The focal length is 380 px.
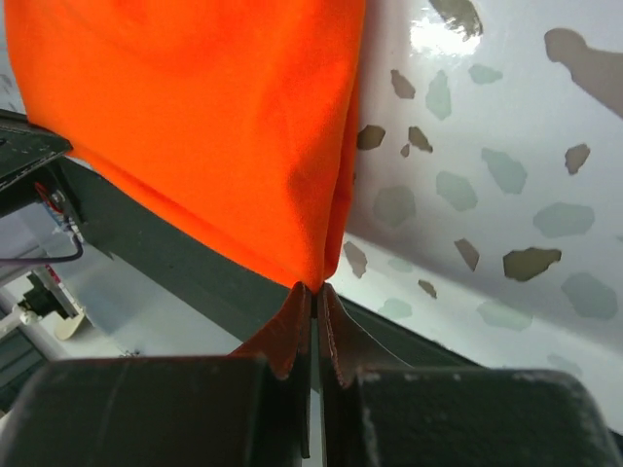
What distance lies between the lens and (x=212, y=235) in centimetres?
18.6

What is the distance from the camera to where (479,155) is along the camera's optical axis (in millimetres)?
114

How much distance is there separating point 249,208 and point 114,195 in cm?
22.1

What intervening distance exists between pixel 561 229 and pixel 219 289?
238mm

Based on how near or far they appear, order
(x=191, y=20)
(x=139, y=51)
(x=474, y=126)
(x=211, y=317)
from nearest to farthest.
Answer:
(x=474, y=126) → (x=191, y=20) → (x=139, y=51) → (x=211, y=317)

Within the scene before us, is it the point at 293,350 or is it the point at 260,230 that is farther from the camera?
the point at 260,230

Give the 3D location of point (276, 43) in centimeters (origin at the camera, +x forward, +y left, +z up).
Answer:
(12.0, 1.3, 6.2)

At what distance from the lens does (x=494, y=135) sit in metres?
0.108

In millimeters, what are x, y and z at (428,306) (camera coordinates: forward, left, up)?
(166, -48, -29)

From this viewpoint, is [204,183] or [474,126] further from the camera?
[204,183]

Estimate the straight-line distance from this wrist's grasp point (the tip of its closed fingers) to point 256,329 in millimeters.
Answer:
157

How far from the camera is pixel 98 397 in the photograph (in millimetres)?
32

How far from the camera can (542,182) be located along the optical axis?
107mm

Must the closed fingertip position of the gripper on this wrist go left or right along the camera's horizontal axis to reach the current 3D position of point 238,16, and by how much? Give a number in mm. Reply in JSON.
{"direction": "left", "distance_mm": 25}

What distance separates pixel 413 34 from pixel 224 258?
7.55 inches

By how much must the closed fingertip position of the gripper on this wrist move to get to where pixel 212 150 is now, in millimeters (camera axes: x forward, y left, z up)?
(14, 44, 56)

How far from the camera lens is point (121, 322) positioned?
2.030ft

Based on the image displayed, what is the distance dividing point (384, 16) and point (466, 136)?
4.2 cm

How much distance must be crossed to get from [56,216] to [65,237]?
0.055 m

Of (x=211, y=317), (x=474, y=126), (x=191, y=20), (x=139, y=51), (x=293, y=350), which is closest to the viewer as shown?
(x=293, y=350)

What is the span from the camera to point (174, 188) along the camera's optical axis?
18.6 cm

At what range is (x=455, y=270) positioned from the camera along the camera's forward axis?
14.6 cm

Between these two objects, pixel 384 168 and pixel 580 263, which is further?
pixel 384 168

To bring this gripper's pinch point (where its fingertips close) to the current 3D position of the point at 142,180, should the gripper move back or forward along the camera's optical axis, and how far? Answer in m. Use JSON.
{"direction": "forward", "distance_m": 0.051}

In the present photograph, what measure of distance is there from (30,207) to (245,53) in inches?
24.62

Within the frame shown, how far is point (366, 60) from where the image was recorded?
11.9 cm

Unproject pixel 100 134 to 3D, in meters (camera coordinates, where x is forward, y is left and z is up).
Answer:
(0.207, 0.119, 0.057)
